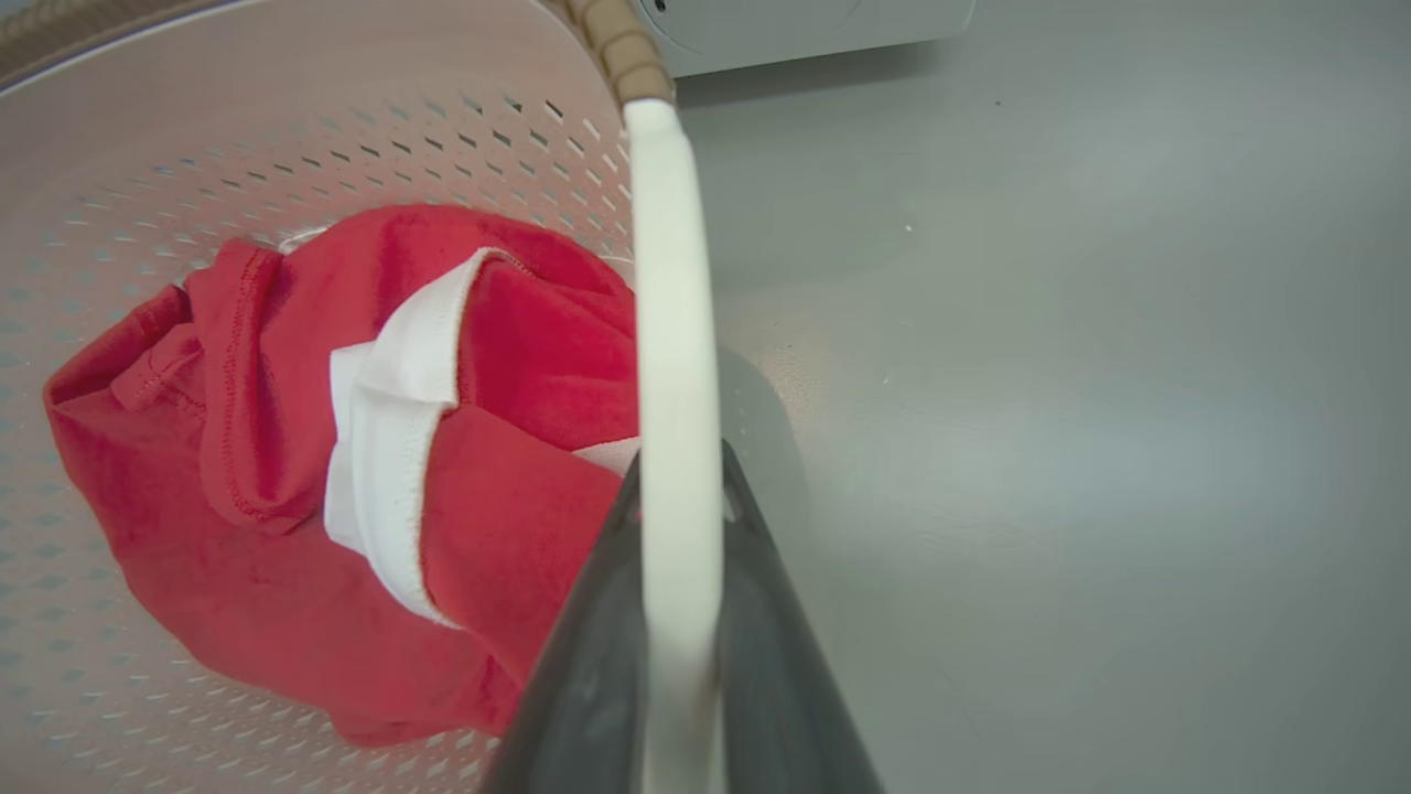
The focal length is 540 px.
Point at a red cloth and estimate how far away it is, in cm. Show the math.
Location: (189, 406)
Endpoints: (221, 673), (441, 207)
Size in pixels = sqrt((441 - 221)**2 + (673 - 207)**2) = 515 px
Actual size ~ 19.7 cm
Distance = focal length * actual size / size in pixels = 540 * 19.7 / 515 = 20.7 cm
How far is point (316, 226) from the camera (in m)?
0.22
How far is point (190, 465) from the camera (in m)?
0.21
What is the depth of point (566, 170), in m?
0.18
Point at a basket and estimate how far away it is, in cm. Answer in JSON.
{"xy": [213, 122], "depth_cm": 17.2}
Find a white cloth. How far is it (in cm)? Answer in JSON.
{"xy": [394, 389], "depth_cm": 14.8}
